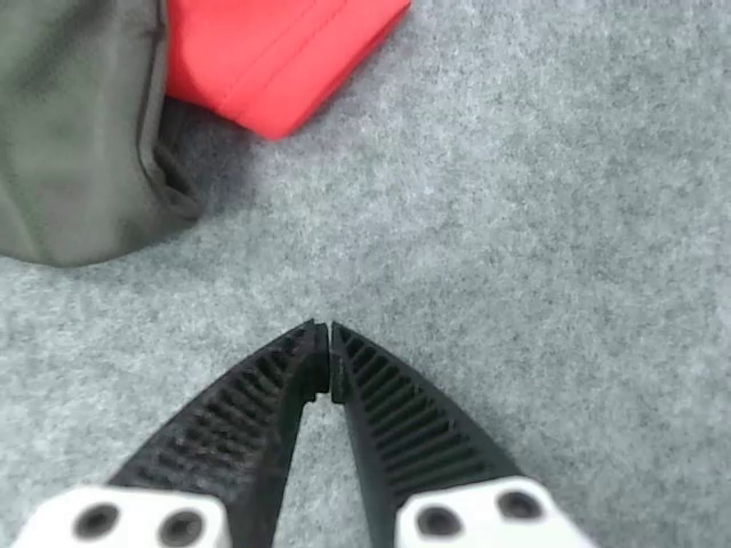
In the real scene, the point at [241, 218] and the point at [70, 308] are separated by 0.052 m, point to point.
The distance from the camera to the point at [619, 136] is 0.144 m.
A string stretched from the point at [90, 452] to the point at [417, 121] would measure 0.125 m.
The camera sees the point at [725, 24] at a depth of 0.146 m.
Looking through the camera, the point at [258, 150] is about 0.144 m away.
Straight-line distance, the point at [619, 136] to the point at [258, 150]: 0.100 m.
The camera is separated from the point at [90, 452] by 0.138 m.
